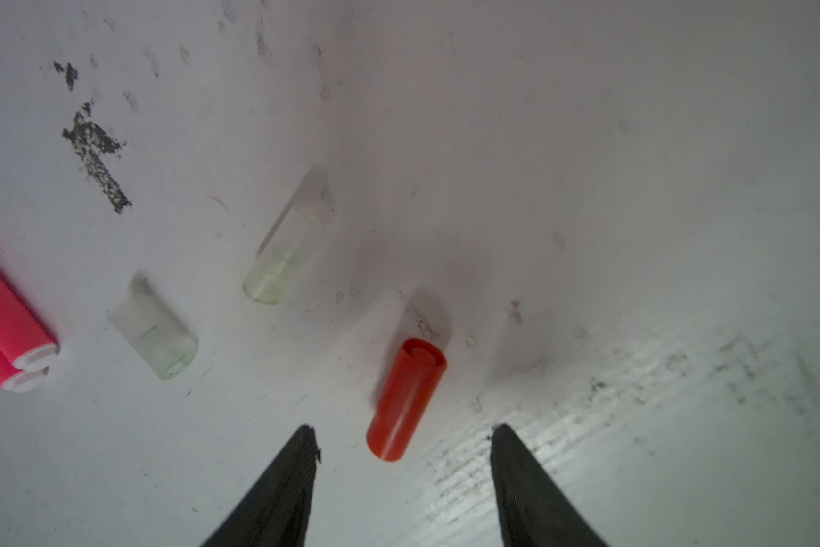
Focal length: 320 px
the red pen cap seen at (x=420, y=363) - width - 0.6 inches
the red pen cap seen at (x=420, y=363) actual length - 1.7 inches
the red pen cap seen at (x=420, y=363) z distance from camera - 4.3 inches
